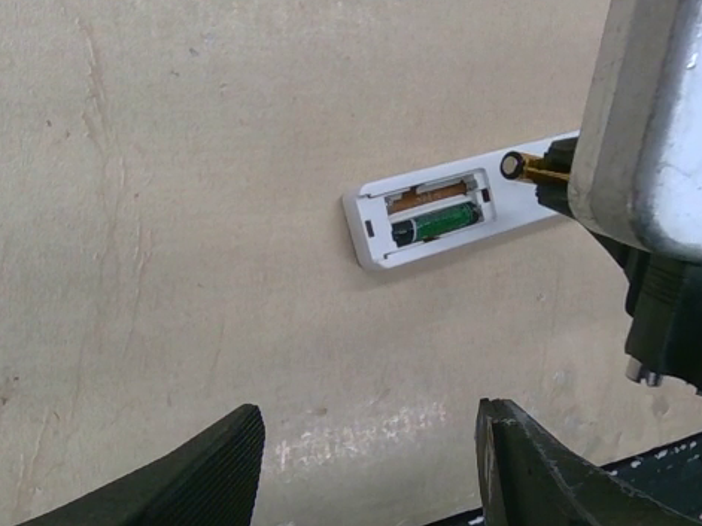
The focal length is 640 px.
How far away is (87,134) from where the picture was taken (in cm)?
23.8

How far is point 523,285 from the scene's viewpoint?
0.309 m

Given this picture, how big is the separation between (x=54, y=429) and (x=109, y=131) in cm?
10.7

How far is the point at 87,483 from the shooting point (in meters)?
0.234

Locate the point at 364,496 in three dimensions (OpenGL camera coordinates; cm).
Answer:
(0.6, -10.3, -27.5)

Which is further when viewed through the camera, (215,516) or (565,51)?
(565,51)

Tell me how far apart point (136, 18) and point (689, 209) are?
8.84 inches

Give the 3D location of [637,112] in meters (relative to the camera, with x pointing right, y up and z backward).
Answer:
(0.035, 0.018, -0.075)

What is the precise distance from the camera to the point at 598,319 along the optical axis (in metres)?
0.327

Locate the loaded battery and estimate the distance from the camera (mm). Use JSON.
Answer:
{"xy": [435, 225], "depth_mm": 270}

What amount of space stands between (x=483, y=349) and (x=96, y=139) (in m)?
0.185

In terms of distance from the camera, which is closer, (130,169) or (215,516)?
(215,516)

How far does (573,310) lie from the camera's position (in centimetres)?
32.1

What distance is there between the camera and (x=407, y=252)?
262 millimetres

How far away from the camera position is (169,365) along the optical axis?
24.6 cm

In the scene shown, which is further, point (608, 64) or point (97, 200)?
point (97, 200)

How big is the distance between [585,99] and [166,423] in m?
0.253

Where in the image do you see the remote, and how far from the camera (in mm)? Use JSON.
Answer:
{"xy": [374, 225], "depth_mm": 259}

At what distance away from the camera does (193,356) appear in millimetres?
250
